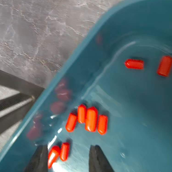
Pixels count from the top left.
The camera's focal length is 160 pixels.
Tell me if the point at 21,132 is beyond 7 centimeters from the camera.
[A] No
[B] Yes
[B]
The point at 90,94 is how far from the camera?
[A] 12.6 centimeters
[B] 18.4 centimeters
[B]
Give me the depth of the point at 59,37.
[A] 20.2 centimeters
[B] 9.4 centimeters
[A]
